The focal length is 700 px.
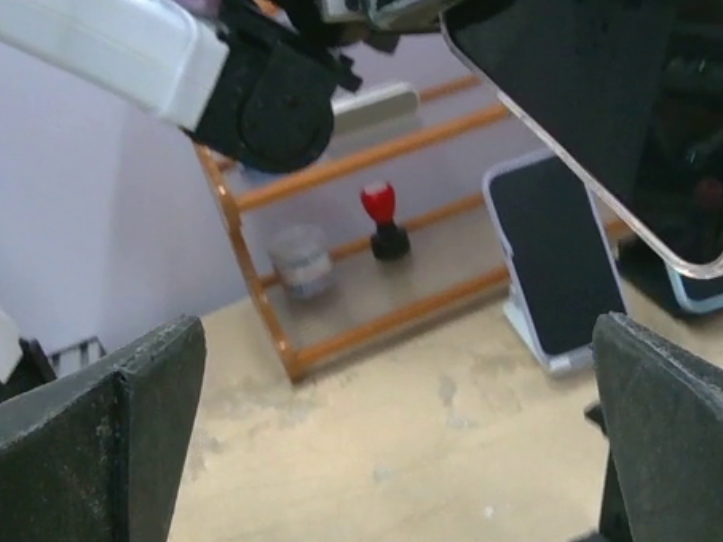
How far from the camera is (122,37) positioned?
12.91 inches

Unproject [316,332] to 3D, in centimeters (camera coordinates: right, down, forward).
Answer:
(-4.1, 5.8, 65.7)

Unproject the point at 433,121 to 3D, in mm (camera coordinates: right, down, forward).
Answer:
(75, -155, 716)

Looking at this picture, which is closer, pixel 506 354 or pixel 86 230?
pixel 506 354

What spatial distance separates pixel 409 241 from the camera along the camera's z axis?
73.7cm

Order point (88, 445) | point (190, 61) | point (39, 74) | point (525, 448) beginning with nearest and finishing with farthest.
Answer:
1. point (88, 445)
2. point (190, 61)
3. point (525, 448)
4. point (39, 74)

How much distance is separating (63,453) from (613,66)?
155 mm

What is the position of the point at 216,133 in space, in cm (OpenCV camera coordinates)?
(-7.2, -6.9, 35.2)

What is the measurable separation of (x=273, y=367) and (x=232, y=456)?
111 mm

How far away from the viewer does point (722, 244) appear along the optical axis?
15.5cm

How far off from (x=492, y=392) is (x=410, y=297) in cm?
16.2

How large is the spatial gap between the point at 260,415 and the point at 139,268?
10.23 inches

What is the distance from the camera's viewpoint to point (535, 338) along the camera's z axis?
509 mm

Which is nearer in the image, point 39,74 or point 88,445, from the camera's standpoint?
point 88,445

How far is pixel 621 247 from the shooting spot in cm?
63.7

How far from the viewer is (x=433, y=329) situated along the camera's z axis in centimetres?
62.7

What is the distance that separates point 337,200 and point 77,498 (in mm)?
650

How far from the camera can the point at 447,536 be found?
0.426 metres

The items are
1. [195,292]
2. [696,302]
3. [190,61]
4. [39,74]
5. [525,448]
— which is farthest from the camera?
[195,292]

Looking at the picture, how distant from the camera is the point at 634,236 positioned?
65.4 cm

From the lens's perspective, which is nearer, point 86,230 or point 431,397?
point 431,397

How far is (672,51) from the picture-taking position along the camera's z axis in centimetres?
15.7

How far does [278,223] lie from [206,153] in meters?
0.115
